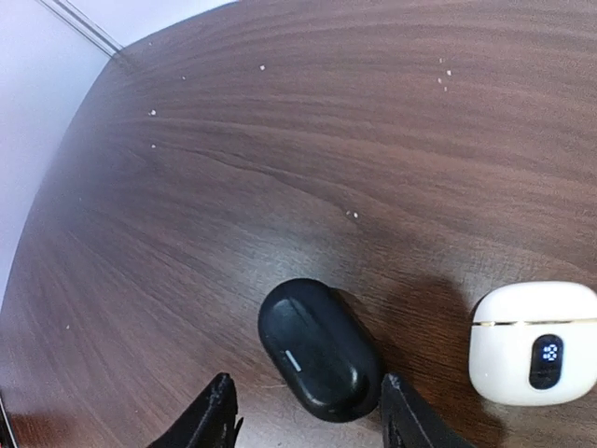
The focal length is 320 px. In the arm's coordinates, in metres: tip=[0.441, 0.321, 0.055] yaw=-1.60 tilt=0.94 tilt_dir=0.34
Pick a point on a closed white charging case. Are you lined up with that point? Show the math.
Closed white charging case: pixel (534, 342)
Where the gripper would land if lowered vertically: (328, 387)
Error right in the image ≈ 0.074 m
Error up in the image ≈ 0.007 m
Image right, in the arm's axes = (cos(yaw), sin(yaw)) = (cos(-1.60), sin(-1.60)) = (-0.029, -1.000)
Image up, in the arm's axes = (-sin(yaw), cos(yaw)) = (1.000, -0.029)
Move = error right × image right + error up × image up = 0.074 × (-0.029, -1.000) + 0.007 × (1.000, -0.029) = (0.005, -0.074) m
Target = tip + move = (0.441, 0.321) + (0.005, -0.074) = (0.446, 0.247) m
Length of the move = √(0.005² + (-0.074)²) = 0.074 m
Lined up (within 0.02 m)? 0.074 ≥ 0.02, so no
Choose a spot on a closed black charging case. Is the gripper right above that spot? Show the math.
Closed black charging case: pixel (319, 348)
Where the gripper would land if lowered vertically: (328, 387)
Error right in the image ≈ -0.003 m
Error up in the image ≈ 0.015 m
Image right, in the arm's axes = (cos(yaw), sin(yaw)) = (cos(-1.60), sin(-1.60)) = (-0.029, -1.000)
Image up, in the arm's axes = (-sin(yaw), cos(yaw)) = (1.000, -0.029)
Move = error right × image right + error up × image up = -0.003 × (-0.029, -1.000) + 0.015 × (1.000, -0.029) = (0.015, 0.003) m
Target = tip + move = (0.441, 0.321) + (0.015, 0.003) = (0.456, 0.324) m
Length of the move = √(0.015² + 0.003²) = 0.015 m
Lined up (within 0.02 m)? 0.015 < 0.02, so yes
